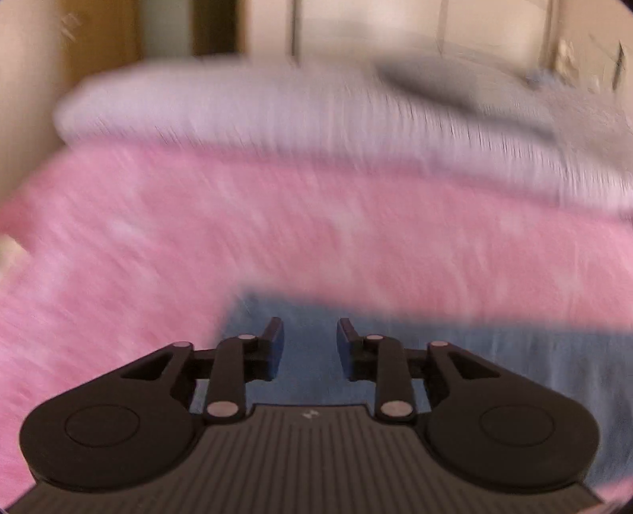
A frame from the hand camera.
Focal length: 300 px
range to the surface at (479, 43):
128.4 centimetres.
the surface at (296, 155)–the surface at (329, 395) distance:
35.2 centimetres.
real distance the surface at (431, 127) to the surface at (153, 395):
46.4 centimetres.
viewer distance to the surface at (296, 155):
43.7 centimetres.
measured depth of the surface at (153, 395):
6.1 centimetres.
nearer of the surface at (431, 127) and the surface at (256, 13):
The surface at (431, 127).
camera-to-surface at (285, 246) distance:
30.7 centimetres.
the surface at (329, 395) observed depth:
19.5 centimetres.
